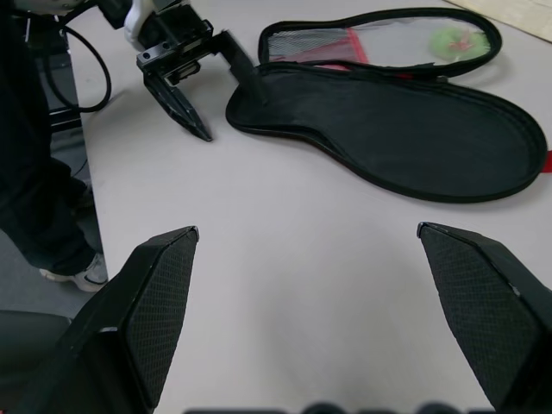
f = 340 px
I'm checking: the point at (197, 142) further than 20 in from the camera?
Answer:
no
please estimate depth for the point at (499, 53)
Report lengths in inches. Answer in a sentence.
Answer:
The camera sees the point at (499, 53) at a depth of 12.5 in.
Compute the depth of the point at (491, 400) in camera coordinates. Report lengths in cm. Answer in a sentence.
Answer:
From the lens, the point at (491, 400) is about 7.0 cm away.
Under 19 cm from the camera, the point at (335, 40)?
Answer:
no
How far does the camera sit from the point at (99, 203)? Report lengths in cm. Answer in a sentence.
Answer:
The distance from the camera to the point at (99, 203) is 25.3 cm.
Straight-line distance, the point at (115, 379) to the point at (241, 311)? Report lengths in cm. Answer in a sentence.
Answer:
A string stretched from the point at (115, 379) to the point at (241, 311) would measure 13.0 cm.
